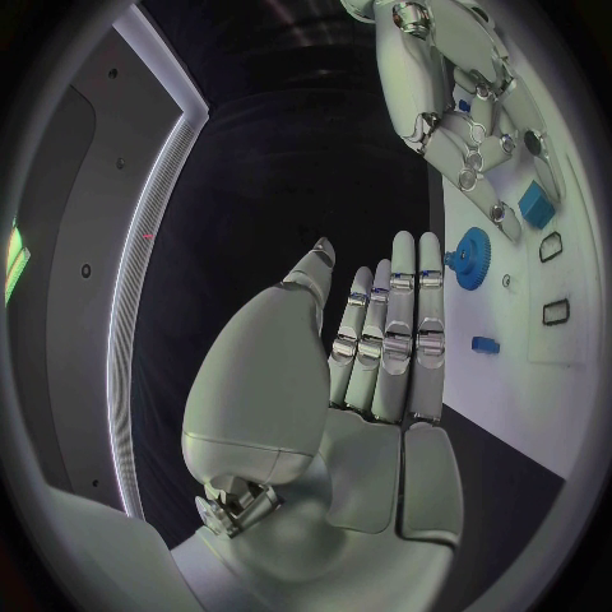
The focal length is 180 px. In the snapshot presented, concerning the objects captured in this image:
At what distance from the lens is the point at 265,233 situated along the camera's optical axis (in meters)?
0.64

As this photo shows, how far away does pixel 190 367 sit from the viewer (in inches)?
25.37

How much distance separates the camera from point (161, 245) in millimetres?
821

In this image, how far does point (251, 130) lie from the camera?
30.61 inches

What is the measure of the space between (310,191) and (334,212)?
129 mm

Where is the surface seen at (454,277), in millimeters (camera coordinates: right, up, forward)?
(213, 34, 200)

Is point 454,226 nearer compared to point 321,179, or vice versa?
point 454,226

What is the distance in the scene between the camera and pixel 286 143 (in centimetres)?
70.1

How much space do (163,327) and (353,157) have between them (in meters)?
1.12

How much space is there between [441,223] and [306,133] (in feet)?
2.46

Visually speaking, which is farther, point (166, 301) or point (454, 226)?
point (166, 301)

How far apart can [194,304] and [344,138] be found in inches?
35.94

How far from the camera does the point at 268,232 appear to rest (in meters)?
0.64

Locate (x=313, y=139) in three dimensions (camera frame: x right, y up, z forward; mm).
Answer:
(18, 630, 674)

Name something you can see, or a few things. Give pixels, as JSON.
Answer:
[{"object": "blue block", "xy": [536, 205]}, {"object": "gear", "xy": [472, 258]}]

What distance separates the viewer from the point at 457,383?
0.15m

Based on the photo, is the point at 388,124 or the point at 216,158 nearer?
the point at 388,124

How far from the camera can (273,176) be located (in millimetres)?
682
